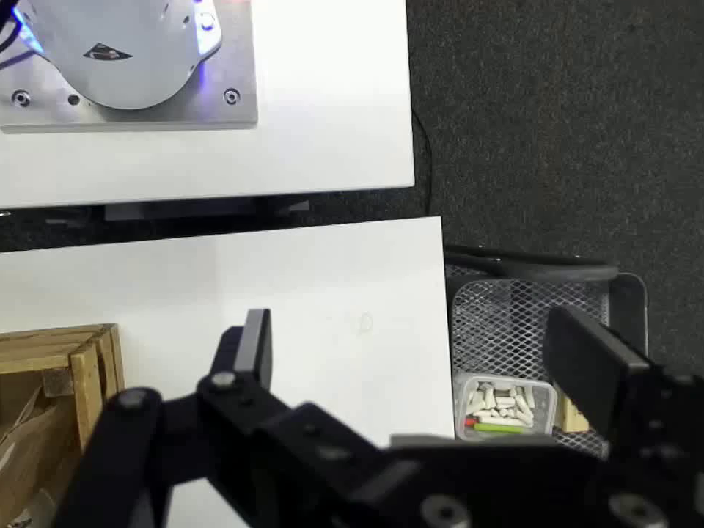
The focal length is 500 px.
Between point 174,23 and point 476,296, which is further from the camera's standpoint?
point 476,296

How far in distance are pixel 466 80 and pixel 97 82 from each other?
3.779 ft

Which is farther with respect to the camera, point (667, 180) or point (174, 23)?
point (667, 180)

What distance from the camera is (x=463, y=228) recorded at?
1410 mm

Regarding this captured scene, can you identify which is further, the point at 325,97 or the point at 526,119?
the point at 526,119

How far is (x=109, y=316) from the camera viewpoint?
0.516 meters

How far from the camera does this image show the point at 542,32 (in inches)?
56.55

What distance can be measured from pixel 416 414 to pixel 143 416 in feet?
1.803

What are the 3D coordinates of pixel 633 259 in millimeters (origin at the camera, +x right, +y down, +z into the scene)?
(819, -12, 1553)

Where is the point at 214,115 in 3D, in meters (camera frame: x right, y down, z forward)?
(-0.142, -0.154, 0.508)

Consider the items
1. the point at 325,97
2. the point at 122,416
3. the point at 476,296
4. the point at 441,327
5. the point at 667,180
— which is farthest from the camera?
the point at 667,180

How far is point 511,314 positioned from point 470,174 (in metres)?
0.754

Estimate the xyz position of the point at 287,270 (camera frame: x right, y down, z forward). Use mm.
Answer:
(-73, 7, 563)

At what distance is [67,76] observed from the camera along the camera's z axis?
430 millimetres

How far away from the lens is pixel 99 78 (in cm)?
41.4

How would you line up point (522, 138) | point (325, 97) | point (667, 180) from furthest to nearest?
point (667, 180)
point (522, 138)
point (325, 97)

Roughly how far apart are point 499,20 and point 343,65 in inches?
41.02

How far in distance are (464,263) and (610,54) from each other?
110.8cm

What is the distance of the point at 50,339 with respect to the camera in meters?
0.448

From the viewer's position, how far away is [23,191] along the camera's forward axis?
1.559 ft

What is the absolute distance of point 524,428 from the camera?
729mm

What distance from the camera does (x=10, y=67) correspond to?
454mm

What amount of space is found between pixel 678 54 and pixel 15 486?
1873 mm
